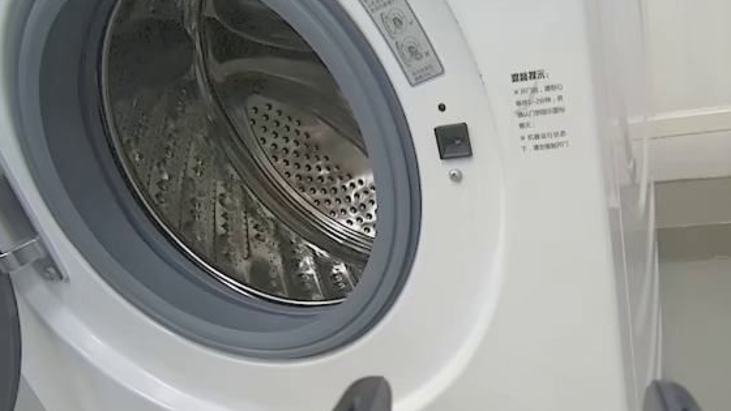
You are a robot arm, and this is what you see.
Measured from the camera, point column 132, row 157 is 65.3 cm away.
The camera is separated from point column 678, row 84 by 104.4 cm.
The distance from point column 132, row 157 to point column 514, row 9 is 42.4 cm.
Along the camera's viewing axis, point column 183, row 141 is 84.2 cm out.
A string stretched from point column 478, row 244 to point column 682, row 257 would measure 76.8 cm.
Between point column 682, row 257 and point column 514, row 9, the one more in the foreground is point column 514, row 9.
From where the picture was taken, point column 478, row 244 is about 43.2 cm away.
